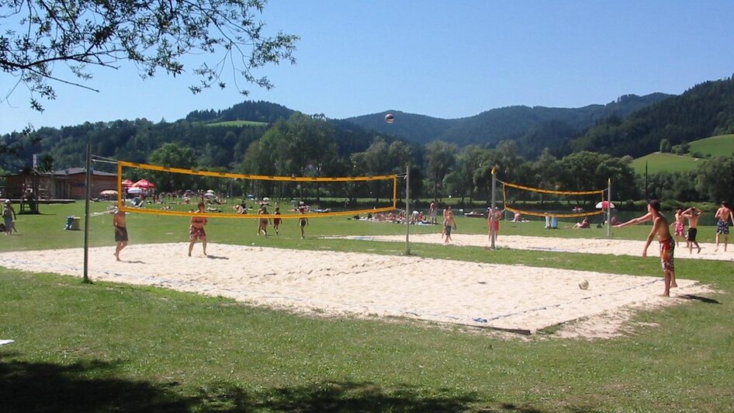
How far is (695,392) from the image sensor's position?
199 inches

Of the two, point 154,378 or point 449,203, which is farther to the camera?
point 449,203

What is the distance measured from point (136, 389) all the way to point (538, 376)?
2.98 meters

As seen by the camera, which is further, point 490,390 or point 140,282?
point 140,282

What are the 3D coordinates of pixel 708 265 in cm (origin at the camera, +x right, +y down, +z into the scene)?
(730, 125, 1512)

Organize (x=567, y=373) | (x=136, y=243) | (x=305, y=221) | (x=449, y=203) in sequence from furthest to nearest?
(x=449, y=203) → (x=305, y=221) → (x=136, y=243) → (x=567, y=373)

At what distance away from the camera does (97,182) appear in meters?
64.6

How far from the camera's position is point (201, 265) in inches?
566

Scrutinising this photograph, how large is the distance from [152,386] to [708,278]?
11.2 meters

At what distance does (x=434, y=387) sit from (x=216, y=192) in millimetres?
35392

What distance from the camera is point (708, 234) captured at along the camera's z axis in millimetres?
28062

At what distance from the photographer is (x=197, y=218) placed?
16266 millimetres

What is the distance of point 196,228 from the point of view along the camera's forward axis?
16141mm

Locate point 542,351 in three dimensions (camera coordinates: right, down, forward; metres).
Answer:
(1.65, 1.36, 6.66)

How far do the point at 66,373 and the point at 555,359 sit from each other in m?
4.04

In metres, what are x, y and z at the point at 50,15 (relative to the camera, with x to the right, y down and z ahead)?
(-2.36, -1.42, 5.27)

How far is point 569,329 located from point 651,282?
4.98 metres

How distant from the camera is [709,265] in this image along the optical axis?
15109 mm

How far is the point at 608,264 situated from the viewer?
50.0 ft

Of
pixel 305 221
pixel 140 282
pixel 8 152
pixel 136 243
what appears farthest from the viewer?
pixel 305 221

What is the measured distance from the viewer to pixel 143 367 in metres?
5.53

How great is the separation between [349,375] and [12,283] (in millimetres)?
7385

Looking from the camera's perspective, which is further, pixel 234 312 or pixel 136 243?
pixel 136 243
